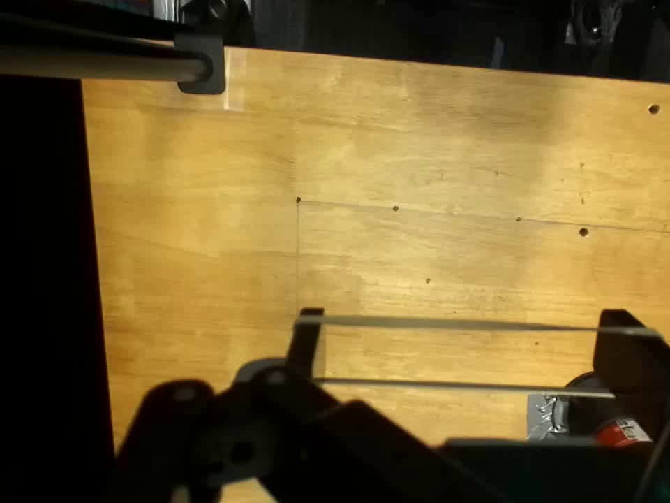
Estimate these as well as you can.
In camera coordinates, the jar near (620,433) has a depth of 51.5 centimeters.
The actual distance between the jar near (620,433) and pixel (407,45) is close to 92.5 centimeters.
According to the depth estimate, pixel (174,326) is 60.2 centimeters from the camera.
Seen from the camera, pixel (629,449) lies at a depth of 50.0 centimeters.
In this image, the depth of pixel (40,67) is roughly 32.2 centimeters.
